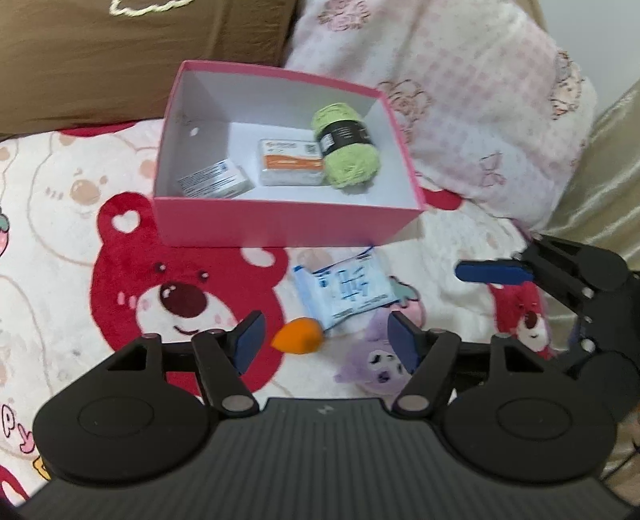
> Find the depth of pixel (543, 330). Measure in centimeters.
Roughly 45.1 centimeters.
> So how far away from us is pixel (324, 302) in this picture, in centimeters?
Maybe 32.7 centimeters.
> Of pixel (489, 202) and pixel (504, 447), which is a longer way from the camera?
It's pixel (489, 202).
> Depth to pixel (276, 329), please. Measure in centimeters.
I'd estimate 31.6 centimeters.
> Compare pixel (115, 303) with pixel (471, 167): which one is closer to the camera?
Pretty sure it's pixel (115, 303).
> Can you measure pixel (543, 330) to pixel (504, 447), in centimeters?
About 58.4 centimeters.
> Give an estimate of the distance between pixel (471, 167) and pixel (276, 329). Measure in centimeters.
They're about 41.7 centimeters apart.
